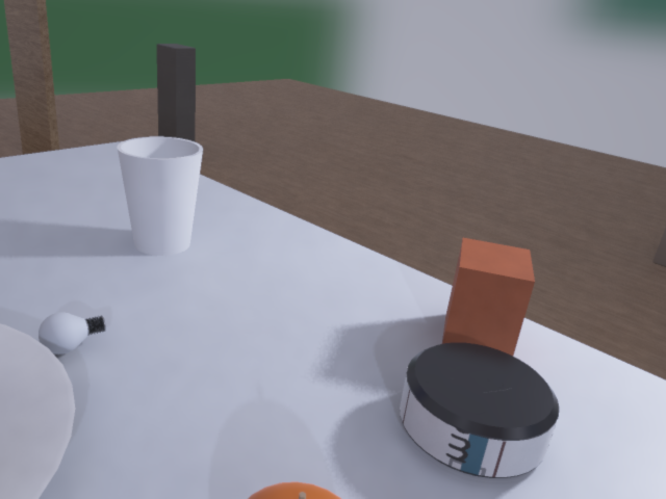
Q1. distance from camera to the block at (489, 295)?
A) 76.0 centimeters
B) 39.9 centimeters
A1. B)

Q2. Based on this photo, what's the distance between the surface at (442, 372) and the bulb at (68, 331)?
A) 11.6 centimeters
B) 23.3 centimeters
A2. B)

Q3. How much distance separates the camera from the bulb at (68, 331)?
A) 16.7 centimeters
B) 35.7 centimeters
A3. B)

Q4. Check which of the can at (478, 410) and the cup at (160, 191) is farther from the camera.
A) the can
B) the cup
A4. B)

